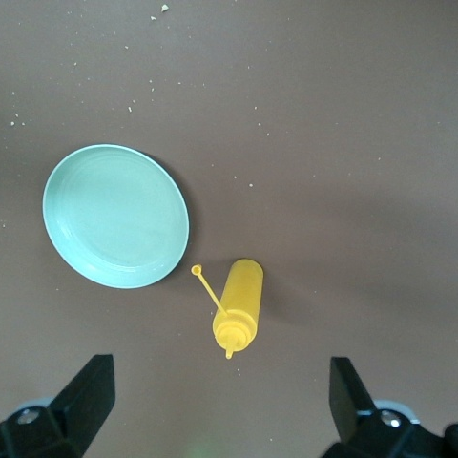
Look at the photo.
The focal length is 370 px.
> Relative position in the image: is the yellow squeeze bottle right or left of the mint-green plate at 115,214?
right
> In the image, should the mint-green plate at 115,214 move up or down to reach the yellow squeeze bottle?
down
> Is the mint-green plate at 115,214 less broad than 300 mm? True or false?
true
